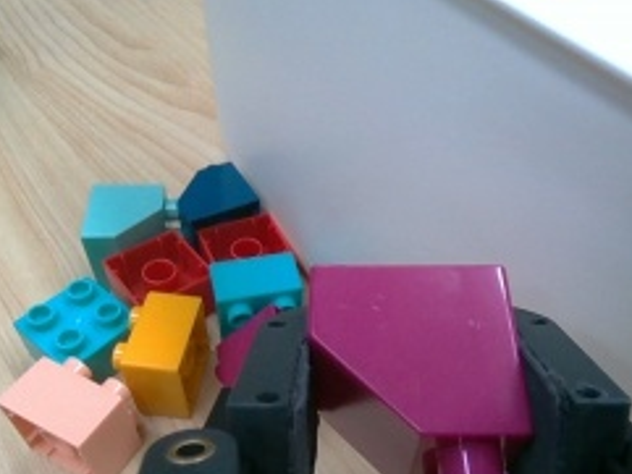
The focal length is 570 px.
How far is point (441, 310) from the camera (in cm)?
9.2
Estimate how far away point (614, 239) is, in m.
0.101
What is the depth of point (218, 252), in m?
0.240
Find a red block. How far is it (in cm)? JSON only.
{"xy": [247, 239], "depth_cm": 23.5}
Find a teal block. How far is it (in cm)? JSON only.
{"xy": [127, 210], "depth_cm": 22.5}
